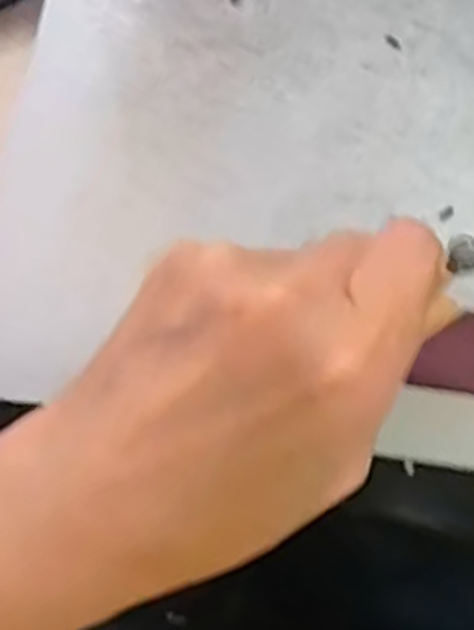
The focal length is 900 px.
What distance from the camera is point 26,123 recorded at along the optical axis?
314 millimetres

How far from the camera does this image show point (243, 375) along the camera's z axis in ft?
0.69

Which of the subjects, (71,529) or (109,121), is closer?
(71,529)

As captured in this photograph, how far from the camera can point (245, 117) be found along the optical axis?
0.32 meters

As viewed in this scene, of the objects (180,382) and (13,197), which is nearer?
(180,382)

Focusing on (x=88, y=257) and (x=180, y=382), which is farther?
(x=88, y=257)

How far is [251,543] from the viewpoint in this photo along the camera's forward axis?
231 millimetres

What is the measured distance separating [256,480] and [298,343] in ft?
0.11

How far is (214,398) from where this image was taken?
0.21m

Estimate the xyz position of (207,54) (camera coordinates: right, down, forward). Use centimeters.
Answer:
(-1.1, -9.4, 32.0)

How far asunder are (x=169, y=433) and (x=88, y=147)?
135 mm

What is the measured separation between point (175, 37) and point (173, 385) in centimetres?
15.7

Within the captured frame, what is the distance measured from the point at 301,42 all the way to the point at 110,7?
0.07 m

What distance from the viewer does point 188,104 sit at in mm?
318

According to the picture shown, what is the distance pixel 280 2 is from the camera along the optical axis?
0.32 m

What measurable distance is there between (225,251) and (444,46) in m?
0.15

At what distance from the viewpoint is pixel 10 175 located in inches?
12.27

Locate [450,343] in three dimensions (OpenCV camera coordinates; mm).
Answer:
(68, 9, 287)

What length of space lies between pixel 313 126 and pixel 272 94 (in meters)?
0.02

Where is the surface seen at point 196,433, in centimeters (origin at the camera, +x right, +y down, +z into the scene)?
(-0.9, 2.7, 21.3)

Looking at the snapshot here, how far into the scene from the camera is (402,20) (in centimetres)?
32.2
